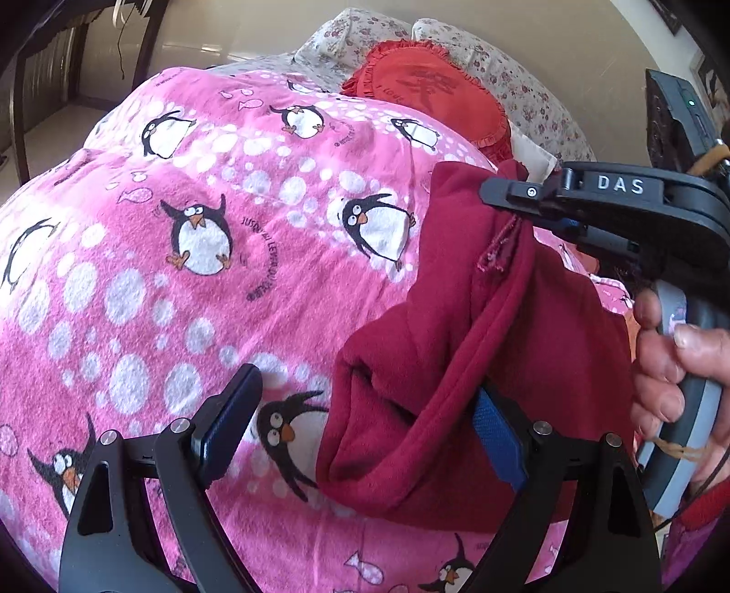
Input: Does the camera see pixel (219, 511) from a shorter distance than pixel (166, 232)? (yes/no)
Output: Yes
Input: quick check: pixel (362, 311) or pixel (195, 302) closer to cam?
Output: Pixel (195, 302), by the look of it.
Input: Is pixel (260, 145) nearer the camera than pixel (500, 372), or is it the reverse?
Output: Should be pixel (500, 372).
Input: What's the range from the camera to pixel (435, 473)? Give it in millimetres. A rough figure will do.
Output: It's about 95 mm away.
Input: How far is pixel (219, 511) to pixel (435, 473)? Give it in millimetres. A rough figure will do.
Output: They're about 89 mm apart.
